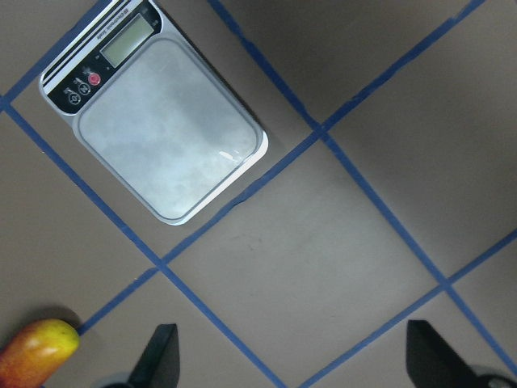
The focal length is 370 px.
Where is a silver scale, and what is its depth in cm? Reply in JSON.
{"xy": [137, 93], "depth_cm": 35.9}
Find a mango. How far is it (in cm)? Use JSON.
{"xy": [40, 347], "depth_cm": 40.8}
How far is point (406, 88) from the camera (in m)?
0.397
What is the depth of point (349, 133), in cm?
40.7
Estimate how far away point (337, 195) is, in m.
0.422
